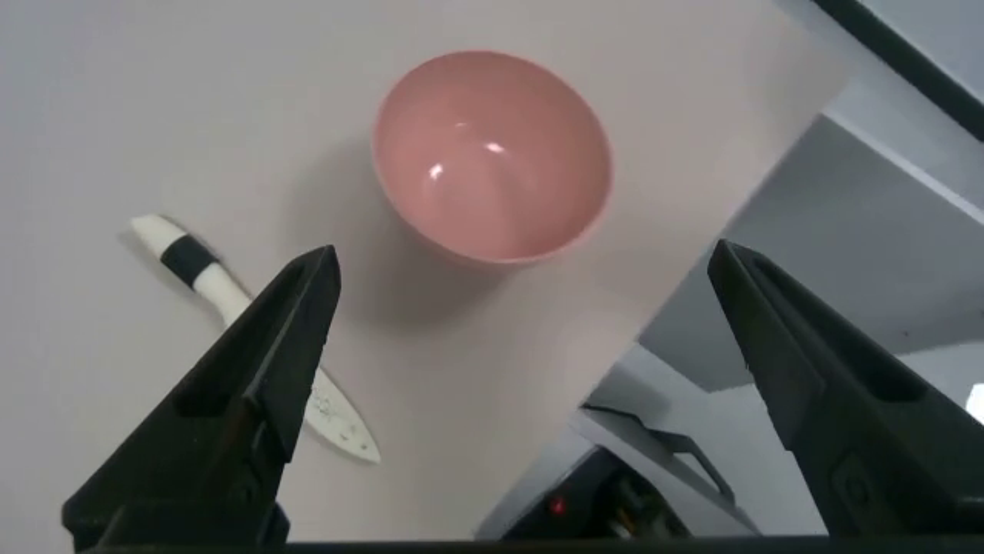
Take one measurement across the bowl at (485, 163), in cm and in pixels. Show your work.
Real size ≈ 13.5 cm
Endpoints: (427, 237), (556, 76)
Apparent size = √((556 - 427)² + (237 - 76)²) = 206 px
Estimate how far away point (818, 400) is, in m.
0.084
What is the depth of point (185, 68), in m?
0.368
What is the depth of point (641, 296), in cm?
37.2
